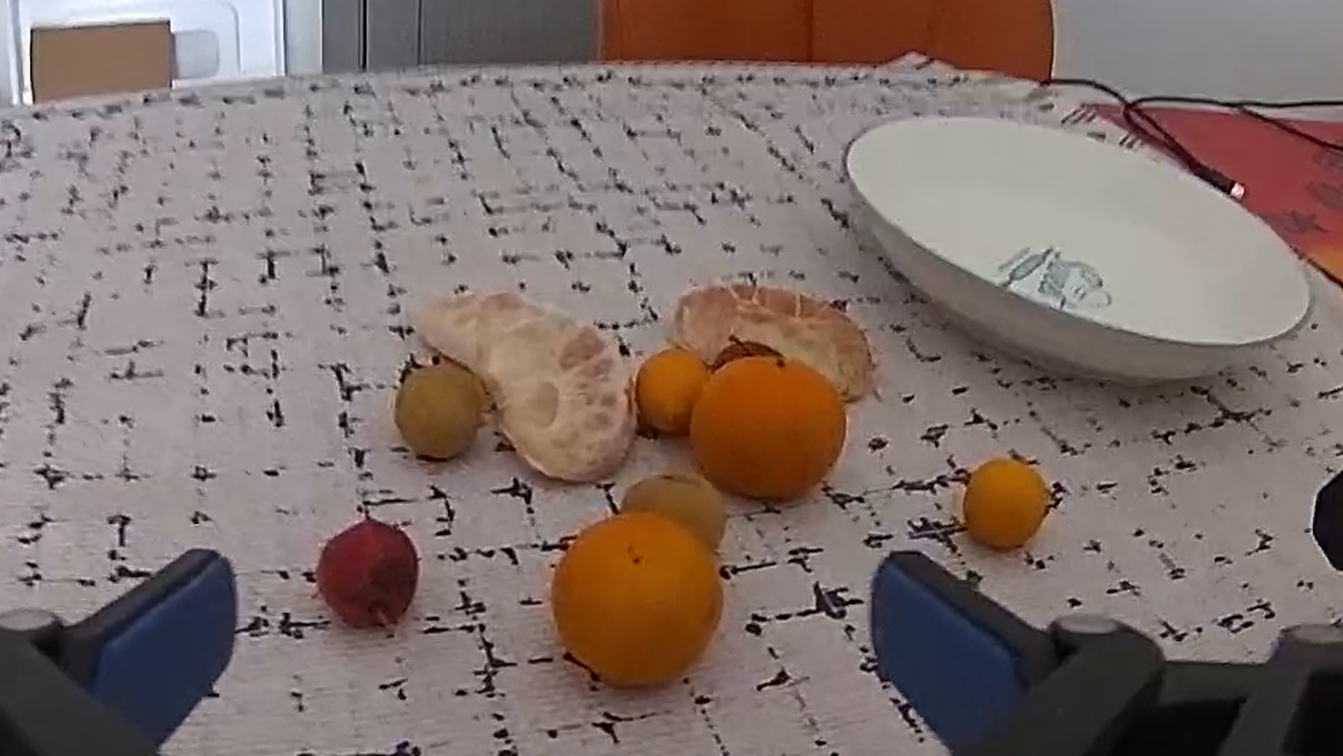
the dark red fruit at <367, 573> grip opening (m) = 0.024
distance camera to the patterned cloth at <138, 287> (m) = 0.368
